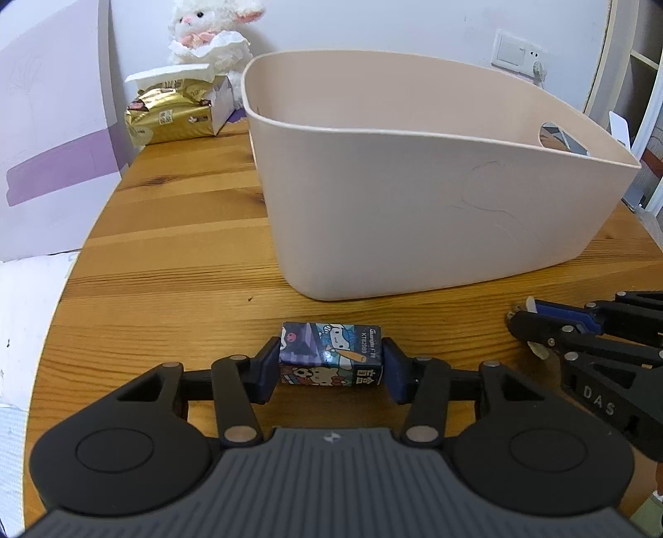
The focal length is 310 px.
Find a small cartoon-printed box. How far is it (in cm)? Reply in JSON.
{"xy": [318, 354], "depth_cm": 13.5}
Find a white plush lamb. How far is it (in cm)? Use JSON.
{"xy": [203, 34], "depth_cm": 32.9}
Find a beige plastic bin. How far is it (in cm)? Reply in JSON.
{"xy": [406, 172], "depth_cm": 10.9}
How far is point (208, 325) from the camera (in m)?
0.178
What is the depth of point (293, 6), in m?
0.397
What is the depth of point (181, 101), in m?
0.326
